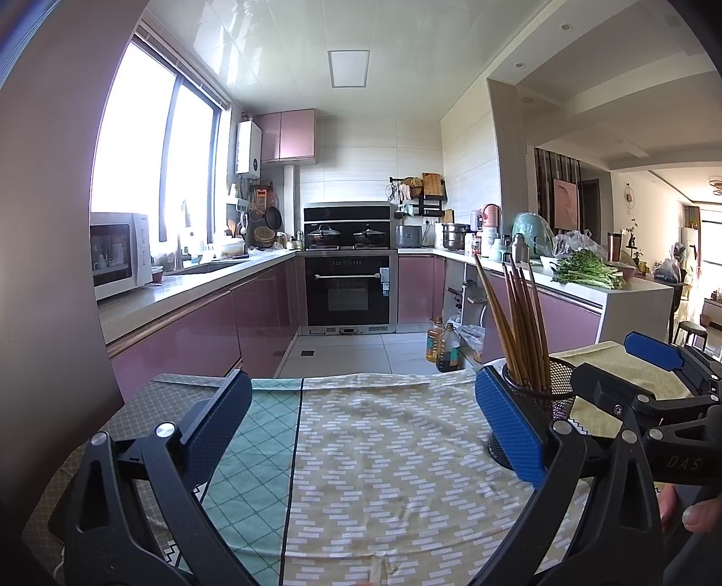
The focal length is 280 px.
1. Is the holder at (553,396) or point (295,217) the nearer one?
That would be the holder at (553,396).
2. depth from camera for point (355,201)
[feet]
It's 8.9 ft away.
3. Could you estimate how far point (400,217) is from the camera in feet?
It's 9.4 ft away.
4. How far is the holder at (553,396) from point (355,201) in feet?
My estimate is 9.0 ft.
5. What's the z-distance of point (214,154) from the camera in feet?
Maybe 6.4 ft.
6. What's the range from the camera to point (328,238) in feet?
Its depth is about 8.3 ft.
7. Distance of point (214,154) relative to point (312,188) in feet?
Best guess: 3.7 ft.
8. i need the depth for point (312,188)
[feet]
About 9.1 ft.
